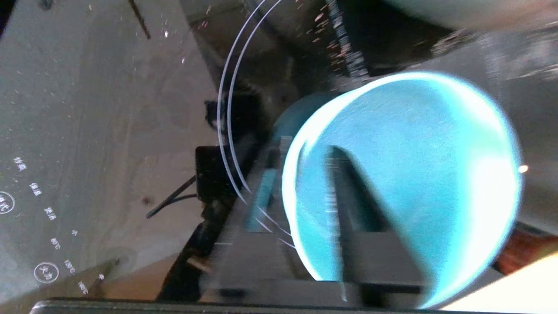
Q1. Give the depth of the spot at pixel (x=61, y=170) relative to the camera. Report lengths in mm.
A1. 166

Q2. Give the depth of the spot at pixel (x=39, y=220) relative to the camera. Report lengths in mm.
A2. 167

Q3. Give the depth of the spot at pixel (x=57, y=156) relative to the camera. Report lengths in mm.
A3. 165

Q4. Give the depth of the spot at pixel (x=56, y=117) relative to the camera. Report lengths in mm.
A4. 163

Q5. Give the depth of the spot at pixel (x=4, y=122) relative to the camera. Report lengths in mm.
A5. 157

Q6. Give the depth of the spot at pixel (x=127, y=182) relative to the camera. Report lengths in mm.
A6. 175

